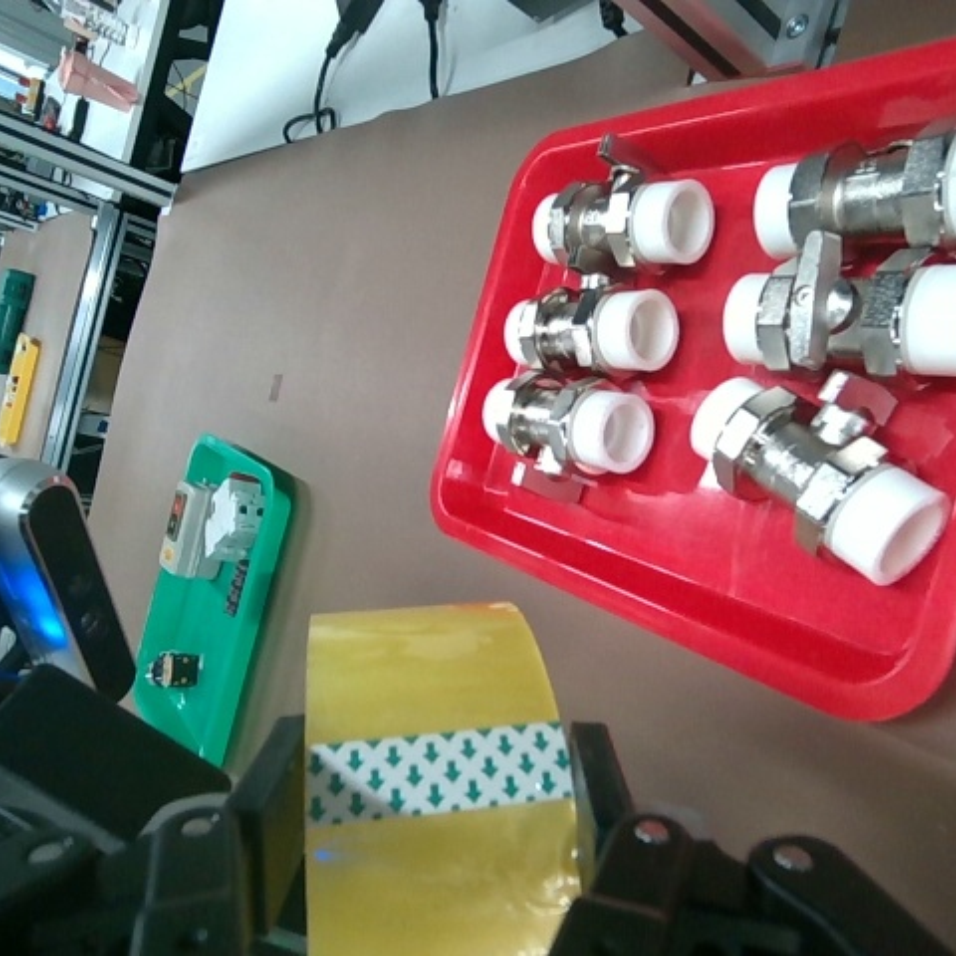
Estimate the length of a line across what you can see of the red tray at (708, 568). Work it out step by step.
Physical size ~ 26.4 cm
Edge pixels: (667, 636), (842, 66)
Apparent size = sqrt((842 - 667)**2 + (636 - 66)**2) = 596 px
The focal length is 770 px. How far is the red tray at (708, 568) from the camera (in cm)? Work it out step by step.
Depth = focal length * physical size / apparent size = 770 * 26.4 / 596 = 34.1 cm
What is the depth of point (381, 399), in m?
0.651
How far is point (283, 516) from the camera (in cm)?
73.5
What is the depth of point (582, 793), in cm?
12.9
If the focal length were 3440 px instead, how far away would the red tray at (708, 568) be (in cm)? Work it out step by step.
Depth = focal length * physical size / apparent size = 3440 * 26.4 / 596 = 152.4 cm
